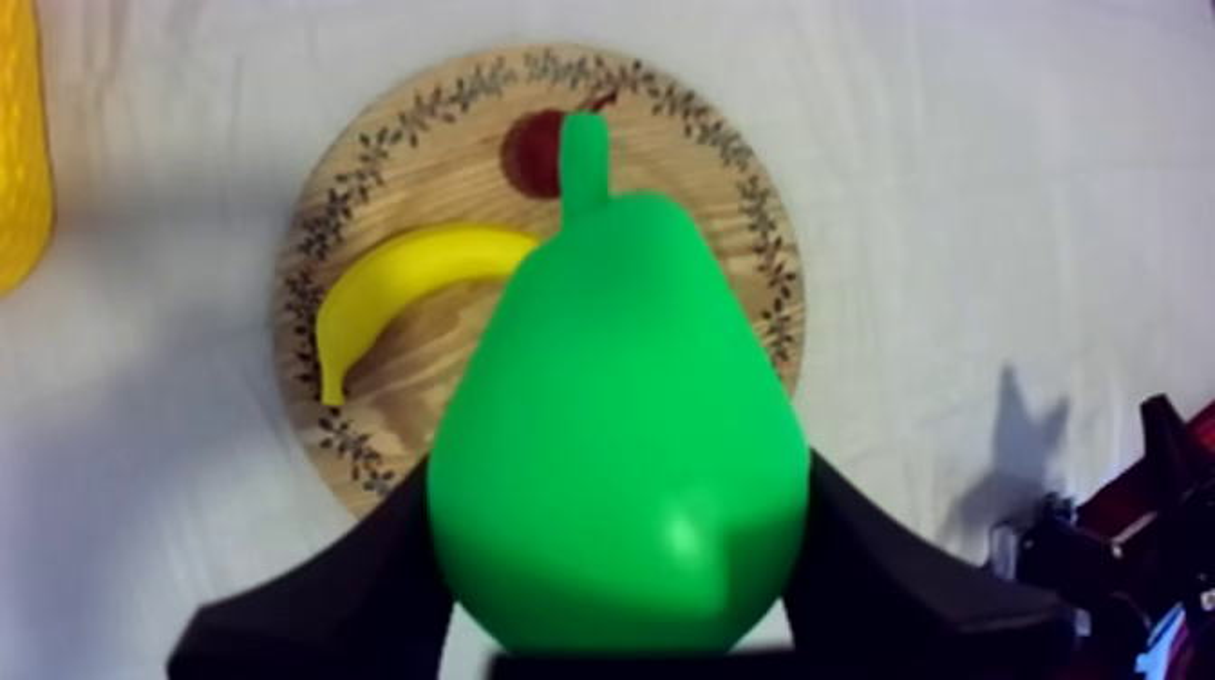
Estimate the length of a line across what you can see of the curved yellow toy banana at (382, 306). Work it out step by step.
Real size ≈ 11.5 cm
Edge pixels: (318, 355), (488, 226)
Size in the image = √((488 - 318)² + (355 - 226)²) = 213 px
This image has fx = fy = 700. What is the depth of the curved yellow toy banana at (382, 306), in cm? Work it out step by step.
Depth = focal length × real size / size in the image = 700 × 11.5 / 213 = 37.8 cm
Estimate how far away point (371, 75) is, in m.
0.37
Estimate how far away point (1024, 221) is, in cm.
53.6
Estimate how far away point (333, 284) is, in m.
0.37
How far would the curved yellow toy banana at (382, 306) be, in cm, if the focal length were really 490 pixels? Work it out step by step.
Depth = focal length × real size / size in the image = 490 × 11.5 / 213 = 26.5 cm
